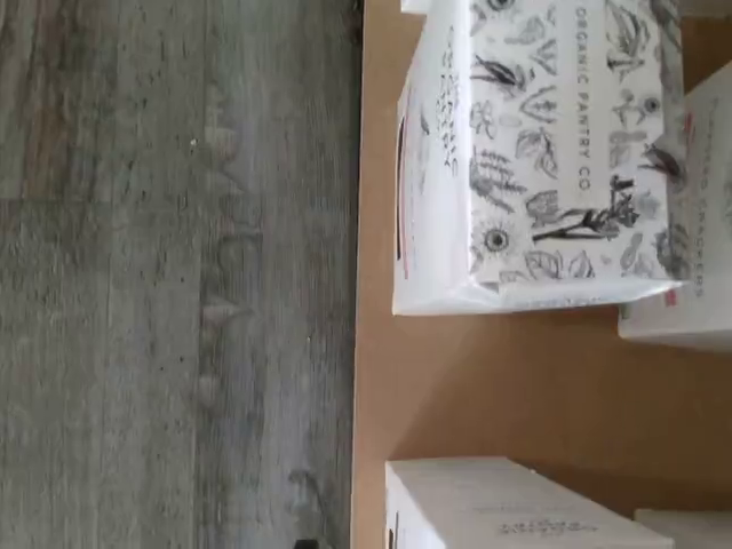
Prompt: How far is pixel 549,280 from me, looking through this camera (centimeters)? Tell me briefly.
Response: That's 19.1 centimeters.

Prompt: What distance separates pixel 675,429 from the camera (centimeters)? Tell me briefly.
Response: Close to 37.3 centimeters.

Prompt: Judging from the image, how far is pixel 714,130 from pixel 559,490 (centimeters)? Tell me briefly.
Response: About 16.8 centimeters apart.

